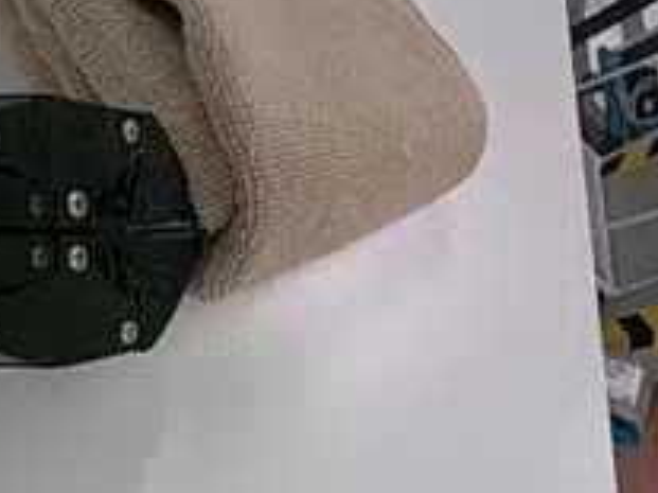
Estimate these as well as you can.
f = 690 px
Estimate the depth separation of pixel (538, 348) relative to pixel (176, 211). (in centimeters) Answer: 15.5 cm
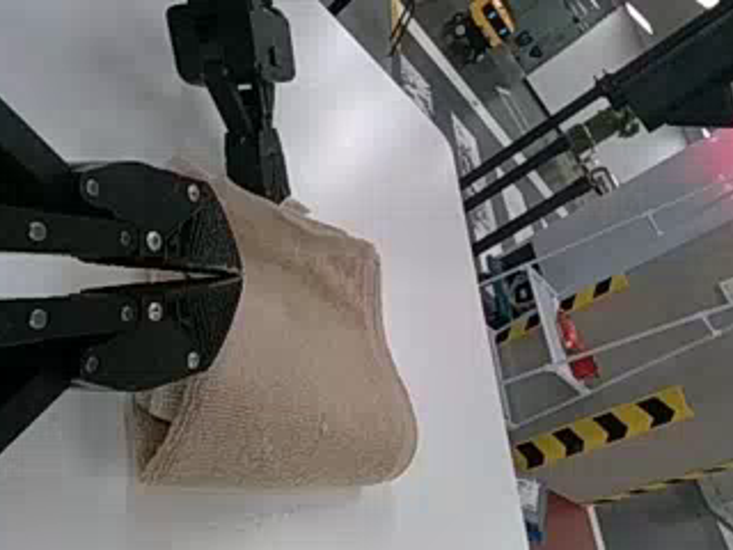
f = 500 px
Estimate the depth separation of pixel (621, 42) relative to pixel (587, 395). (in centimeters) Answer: 565.4 cm
